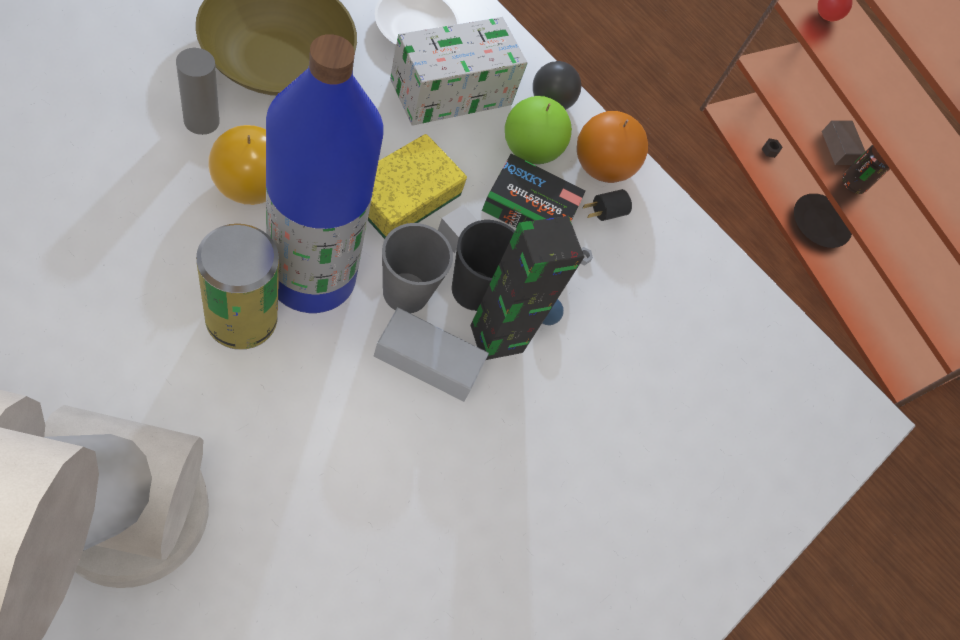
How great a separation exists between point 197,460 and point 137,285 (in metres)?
0.23

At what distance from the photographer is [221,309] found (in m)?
0.73

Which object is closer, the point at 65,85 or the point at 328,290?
the point at 328,290

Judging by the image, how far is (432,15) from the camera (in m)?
1.04

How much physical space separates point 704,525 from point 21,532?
647mm

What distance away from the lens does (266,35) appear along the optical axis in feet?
3.18

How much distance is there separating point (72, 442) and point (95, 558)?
217mm

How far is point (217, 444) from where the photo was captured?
2.496 feet

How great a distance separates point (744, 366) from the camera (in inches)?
36.13

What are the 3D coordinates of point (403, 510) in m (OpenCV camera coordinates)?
(-0.068, 0.170, 0.771)

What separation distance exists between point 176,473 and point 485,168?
500 millimetres

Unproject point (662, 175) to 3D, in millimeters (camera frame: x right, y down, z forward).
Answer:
(214, -170, 1011)

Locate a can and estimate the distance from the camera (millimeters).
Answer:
[239,285], 699 millimeters

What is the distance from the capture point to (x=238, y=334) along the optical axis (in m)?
0.77

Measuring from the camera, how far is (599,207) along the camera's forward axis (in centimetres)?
95.1

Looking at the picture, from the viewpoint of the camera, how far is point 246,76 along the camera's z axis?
36.89 inches

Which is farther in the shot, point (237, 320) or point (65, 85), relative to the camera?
point (65, 85)

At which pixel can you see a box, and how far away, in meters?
[526,285], 0.716 meters

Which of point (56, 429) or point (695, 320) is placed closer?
point (56, 429)
